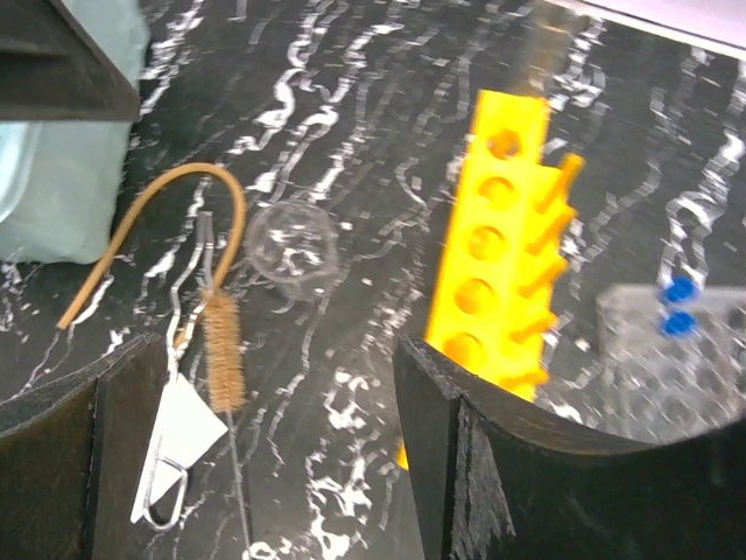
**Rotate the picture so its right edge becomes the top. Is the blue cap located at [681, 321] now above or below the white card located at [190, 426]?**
above

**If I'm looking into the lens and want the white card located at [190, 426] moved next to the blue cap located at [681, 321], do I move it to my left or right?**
left

